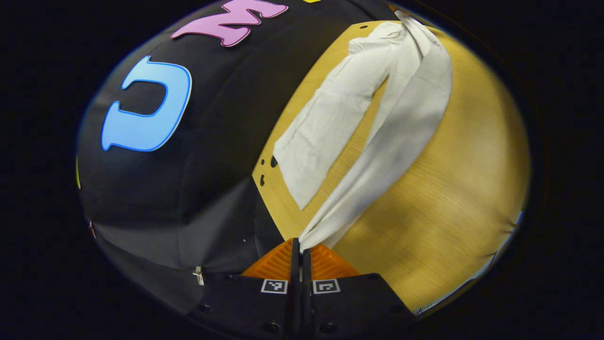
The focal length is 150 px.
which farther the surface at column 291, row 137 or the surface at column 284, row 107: the surface at column 284, row 107
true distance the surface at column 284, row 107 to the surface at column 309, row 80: 15.3 cm
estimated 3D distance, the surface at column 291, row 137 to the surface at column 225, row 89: 26.9 cm
